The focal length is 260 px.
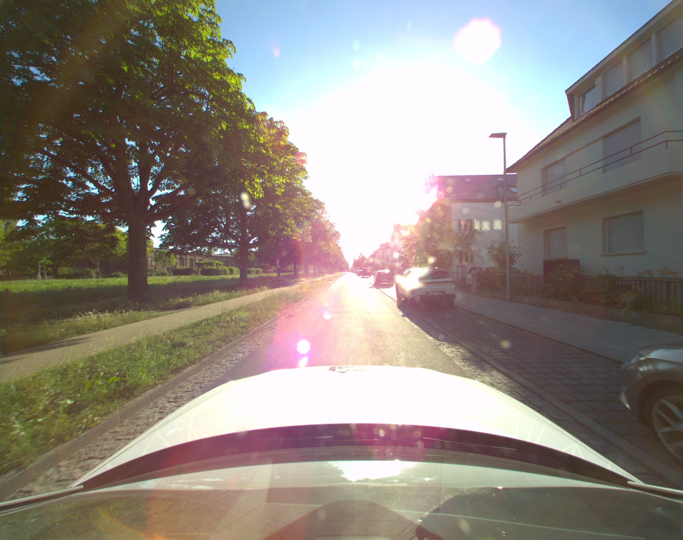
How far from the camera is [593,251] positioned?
10138mm

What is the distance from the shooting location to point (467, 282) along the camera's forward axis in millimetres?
17365

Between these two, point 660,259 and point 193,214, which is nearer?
point 660,259

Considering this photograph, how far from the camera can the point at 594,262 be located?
10131 millimetres

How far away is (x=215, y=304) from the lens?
11.1m

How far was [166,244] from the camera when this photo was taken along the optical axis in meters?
14.7

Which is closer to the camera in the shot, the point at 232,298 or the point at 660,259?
the point at 660,259

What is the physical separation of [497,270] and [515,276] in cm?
110

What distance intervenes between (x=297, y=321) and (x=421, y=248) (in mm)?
17568

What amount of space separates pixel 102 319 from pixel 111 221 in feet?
24.6

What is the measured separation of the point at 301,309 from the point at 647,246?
1213cm

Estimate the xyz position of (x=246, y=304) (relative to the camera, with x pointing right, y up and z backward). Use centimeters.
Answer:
(-407, -144, -1039)

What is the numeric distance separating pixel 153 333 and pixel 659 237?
46.7ft

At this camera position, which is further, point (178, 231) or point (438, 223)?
point (438, 223)

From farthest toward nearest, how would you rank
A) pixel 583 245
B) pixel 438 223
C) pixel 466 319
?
pixel 438 223
pixel 583 245
pixel 466 319

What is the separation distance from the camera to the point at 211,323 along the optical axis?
7.05 meters

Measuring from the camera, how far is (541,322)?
6.77 m

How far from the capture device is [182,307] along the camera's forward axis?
1022 cm

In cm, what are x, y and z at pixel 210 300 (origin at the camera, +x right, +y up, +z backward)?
(-624, -147, -1173)

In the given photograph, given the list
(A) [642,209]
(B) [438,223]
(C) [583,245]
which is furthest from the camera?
(B) [438,223]

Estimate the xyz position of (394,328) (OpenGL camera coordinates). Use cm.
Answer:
(127, -156, -677)

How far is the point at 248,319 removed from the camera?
780cm

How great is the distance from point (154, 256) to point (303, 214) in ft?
162
